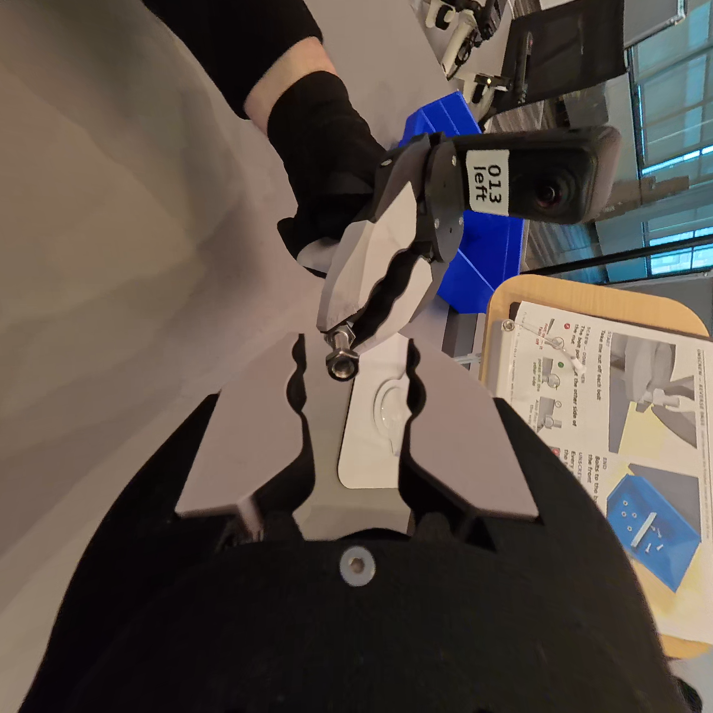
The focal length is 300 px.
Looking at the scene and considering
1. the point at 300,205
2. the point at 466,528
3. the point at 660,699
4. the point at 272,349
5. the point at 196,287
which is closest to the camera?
the point at 660,699

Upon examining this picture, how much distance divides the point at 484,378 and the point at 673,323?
0.723 feet

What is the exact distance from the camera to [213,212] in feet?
0.907

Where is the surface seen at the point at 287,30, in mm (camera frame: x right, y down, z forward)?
(-44, -209, 191)

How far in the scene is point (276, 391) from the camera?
9.4 centimetres

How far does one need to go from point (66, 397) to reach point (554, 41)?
155.7cm

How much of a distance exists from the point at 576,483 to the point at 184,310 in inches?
11.17

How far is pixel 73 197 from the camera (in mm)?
210

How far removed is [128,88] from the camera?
0.765 feet

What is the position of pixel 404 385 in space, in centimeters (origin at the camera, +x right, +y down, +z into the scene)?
(7.4, 4.4, 46.1)

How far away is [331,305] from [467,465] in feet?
0.304

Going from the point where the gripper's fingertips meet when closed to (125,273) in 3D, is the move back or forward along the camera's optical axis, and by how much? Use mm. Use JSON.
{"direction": "forward", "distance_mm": 86}

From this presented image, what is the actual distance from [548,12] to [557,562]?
1.687 m

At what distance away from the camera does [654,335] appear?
0.320 meters

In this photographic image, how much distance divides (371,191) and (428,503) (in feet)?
0.505

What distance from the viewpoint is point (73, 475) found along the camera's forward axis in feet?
0.682

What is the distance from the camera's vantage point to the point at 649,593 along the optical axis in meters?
0.266

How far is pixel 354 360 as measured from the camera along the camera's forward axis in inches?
5.04

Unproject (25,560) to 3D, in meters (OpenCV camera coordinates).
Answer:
(-0.212, 0.130, 0.191)

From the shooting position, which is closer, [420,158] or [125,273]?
[420,158]

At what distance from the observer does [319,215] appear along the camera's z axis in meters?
0.182

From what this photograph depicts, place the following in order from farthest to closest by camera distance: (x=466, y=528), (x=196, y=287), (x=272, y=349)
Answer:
1. (x=196, y=287)
2. (x=272, y=349)
3. (x=466, y=528)

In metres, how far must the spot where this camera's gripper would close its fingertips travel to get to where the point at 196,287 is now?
0.195

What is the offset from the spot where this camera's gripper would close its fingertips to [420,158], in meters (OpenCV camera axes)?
(0.034, -0.102, 0.021)

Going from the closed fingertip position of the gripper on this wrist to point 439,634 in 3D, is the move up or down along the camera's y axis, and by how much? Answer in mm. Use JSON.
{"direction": "down", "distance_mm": 48}

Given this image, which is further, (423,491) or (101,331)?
(101,331)
